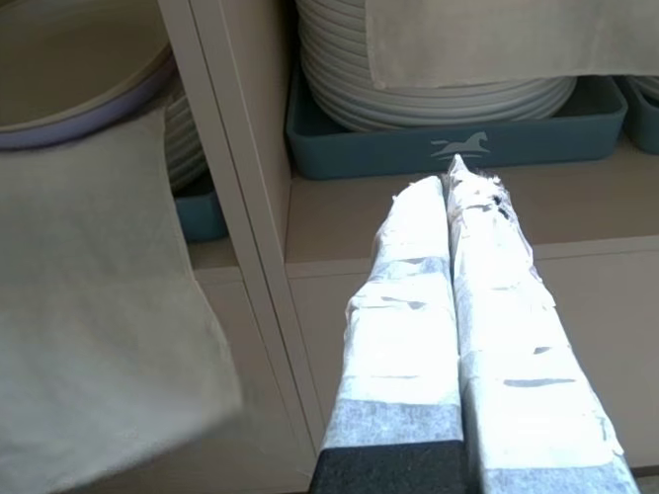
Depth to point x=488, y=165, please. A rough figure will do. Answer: Looks like 47 cm.
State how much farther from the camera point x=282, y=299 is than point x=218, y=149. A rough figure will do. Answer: 9 cm behind.
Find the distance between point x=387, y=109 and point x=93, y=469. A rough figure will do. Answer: approx 36 cm
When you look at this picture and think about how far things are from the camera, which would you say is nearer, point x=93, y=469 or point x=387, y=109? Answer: Pretty sure it's point x=387, y=109.
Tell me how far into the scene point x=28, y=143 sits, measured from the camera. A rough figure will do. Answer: Roughly 43 cm.
